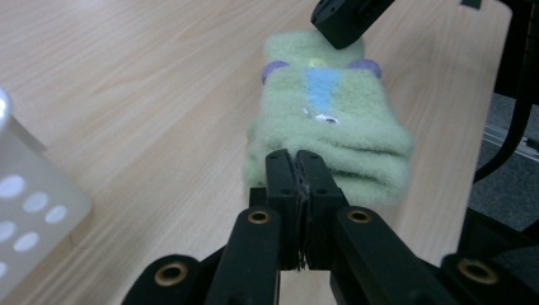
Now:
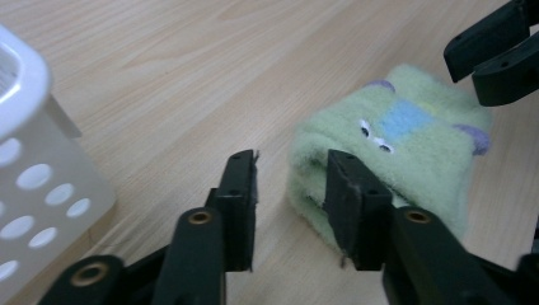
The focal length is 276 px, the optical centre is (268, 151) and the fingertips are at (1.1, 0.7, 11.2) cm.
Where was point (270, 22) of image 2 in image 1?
[226, 37]
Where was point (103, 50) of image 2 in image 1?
[75, 80]
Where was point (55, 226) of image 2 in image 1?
[36, 231]
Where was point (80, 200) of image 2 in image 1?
[56, 207]
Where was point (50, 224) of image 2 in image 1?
[30, 229]
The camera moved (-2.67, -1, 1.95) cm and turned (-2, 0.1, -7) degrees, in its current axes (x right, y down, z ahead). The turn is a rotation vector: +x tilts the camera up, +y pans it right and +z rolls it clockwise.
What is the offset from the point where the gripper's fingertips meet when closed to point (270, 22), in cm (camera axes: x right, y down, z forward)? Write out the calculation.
Same point in image 1: (226, 37)
Lens distortion: small
With the camera's turn undone = (226, 37) rotated by (2, -0.1, 7) degrees = (240, 21)
Shift in x = 240 − 270 = -30 px
Pixels from centre = 240 − 268 = -28 px
Depth = (focal length × move right − pixels from centre × move ahead) ÷ shift = (276 × (-2.67) − (-28) × 1.95) ÷ (-30) = (-736.92 − (-54.6)) ÷ (-30) = -682.32 ÷ (-30) = 22.7 cm
Right of the camera = (x − centre x) × depth ÷ focal length = (270 − 268) × 22.7 ÷ 276 = 0.2 cm
Down from the camera = (y − centre y) × depth ÷ focal length = (22 − 151) × 22.7 ÷ 276 = -10.6 cm
From the fingertips = (right, down, depth) − fingertips = (0.2, -10.6, 22.7) − (1.1, 0.7, 11.2) = (-0.9, -11.3, 11.5) cm
Would the fingertips close on that exact spot? no
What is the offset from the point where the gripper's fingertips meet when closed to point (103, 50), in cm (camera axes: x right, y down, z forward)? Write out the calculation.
Same point in image 1: (75, 80)
Lens distortion: small
With the camera's turn undone = (75, 80) rotated by (2, -0.1, 7) degrees = (83, 46)
Shift in x = 83 − 103 = -20 px
Pixels from centre = 83 − 268 = -185 px
Depth = (focal length × move right − pixels from centre × move ahead) ÷ shift = (276 × (-2.67) − (-185) × 1.95) ÷ (-20) = (-736.92 − (-360.75)) ÷ (-20) = -376.17 ÷ (-20) = 18.8 cm
Right of the camera = (x − centre x) × depth ÷ focal length = (103 − 268) × 18.8 ÷ 276 = -11.2 cm
Down from the camera = (y − centre y) × depth ÷ focal length = (50 − 151) × 18.8 ÷ 276 = -6.9 cm
From the fingertips = (right, down, depth) − fingertips = (-11.2, -6.9, 18.8) − (1.1, 0.7, 11.2) = (-12.3, -7.6, 7.6) cm
Would the fingertips close on that exact spot? no
